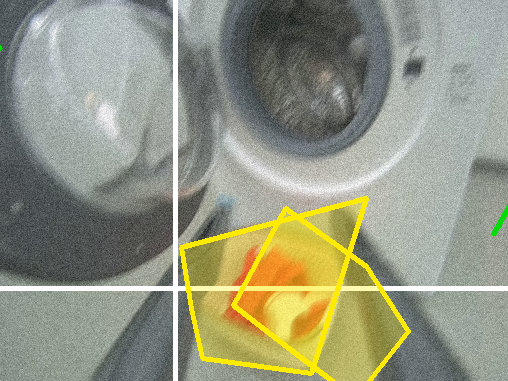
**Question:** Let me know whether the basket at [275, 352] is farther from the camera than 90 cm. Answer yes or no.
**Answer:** no

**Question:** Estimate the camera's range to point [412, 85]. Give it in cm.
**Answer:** 34.4

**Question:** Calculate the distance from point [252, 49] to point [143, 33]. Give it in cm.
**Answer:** 23.0

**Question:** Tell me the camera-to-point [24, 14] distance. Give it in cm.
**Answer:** 23.4

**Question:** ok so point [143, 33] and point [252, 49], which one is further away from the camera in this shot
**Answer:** point [252, 49]

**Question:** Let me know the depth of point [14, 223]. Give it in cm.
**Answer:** 24.0

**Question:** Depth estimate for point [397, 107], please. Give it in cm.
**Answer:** 37.2

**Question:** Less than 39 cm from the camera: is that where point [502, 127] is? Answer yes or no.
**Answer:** no

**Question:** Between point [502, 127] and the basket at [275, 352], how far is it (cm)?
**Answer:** 94.6

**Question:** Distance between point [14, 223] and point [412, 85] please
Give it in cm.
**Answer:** 48.1

